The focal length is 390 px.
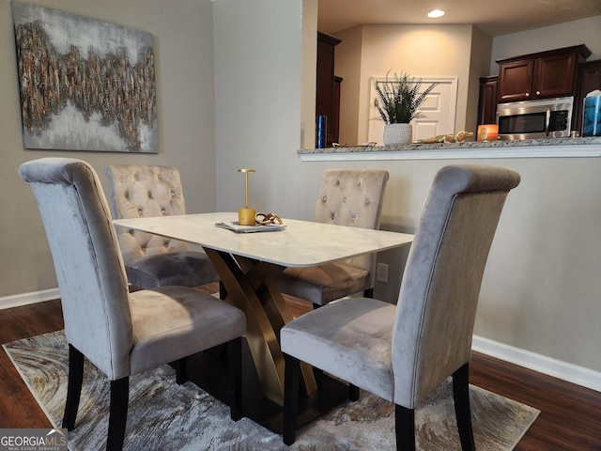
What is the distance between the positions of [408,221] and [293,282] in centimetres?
89

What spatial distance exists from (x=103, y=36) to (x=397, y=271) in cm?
272

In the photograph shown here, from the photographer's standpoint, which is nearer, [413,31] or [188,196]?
[188,196]

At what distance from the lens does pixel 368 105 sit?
491 centimetres

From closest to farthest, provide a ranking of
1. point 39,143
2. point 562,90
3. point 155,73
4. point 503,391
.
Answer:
point 503,391 < point 39,143 < point 155,73 < point 562,90

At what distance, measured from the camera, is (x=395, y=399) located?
3.31 ft

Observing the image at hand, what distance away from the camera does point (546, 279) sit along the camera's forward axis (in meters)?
1.86

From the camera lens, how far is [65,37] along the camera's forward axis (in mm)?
2715

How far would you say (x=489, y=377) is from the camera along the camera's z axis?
1.85m

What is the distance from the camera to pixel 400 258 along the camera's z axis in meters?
2.41

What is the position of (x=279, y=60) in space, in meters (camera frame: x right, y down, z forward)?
(-0.16, -1.28, 3.03)

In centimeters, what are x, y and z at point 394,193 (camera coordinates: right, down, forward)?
(58, -20, 239)

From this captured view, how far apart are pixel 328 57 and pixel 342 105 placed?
4.49 feet

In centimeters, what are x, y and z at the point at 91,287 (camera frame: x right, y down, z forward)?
(-59, 18, 110)

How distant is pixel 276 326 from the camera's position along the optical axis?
65.6 inches

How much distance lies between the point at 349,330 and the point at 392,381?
213 mm

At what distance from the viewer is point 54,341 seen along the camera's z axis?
7.01 feet

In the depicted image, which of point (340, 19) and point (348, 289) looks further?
point (340, 19)

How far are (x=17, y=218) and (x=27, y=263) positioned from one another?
324 mm

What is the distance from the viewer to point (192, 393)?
167cm

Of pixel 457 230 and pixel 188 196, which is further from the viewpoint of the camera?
pixel 188 196

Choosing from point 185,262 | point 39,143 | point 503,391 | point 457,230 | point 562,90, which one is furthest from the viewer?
point 562,90

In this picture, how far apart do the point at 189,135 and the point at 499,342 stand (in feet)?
9.63
